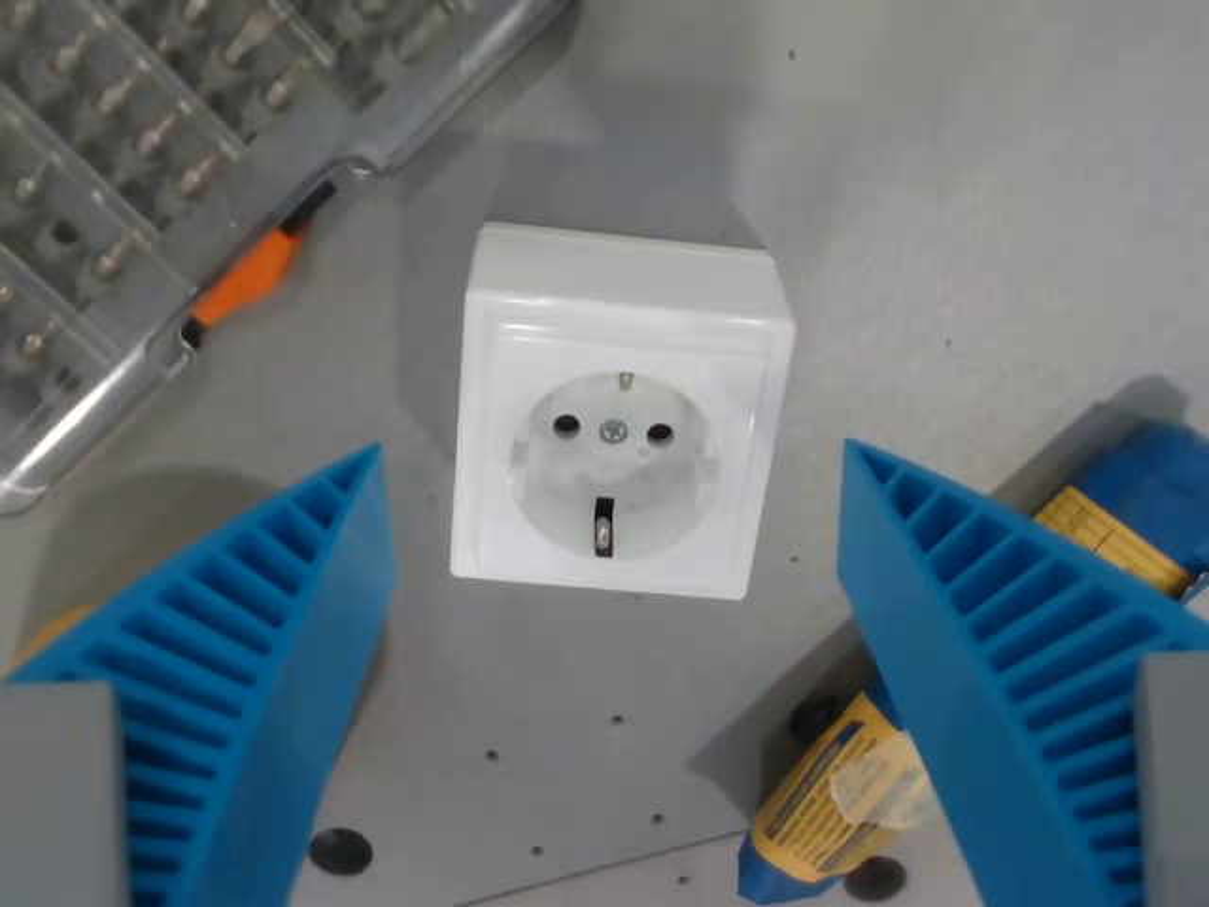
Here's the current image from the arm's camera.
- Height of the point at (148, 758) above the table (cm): 17
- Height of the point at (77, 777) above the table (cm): 17
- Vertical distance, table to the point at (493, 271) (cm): 3
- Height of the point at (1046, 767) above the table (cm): 17
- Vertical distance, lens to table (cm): 24
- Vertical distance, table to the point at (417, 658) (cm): 0
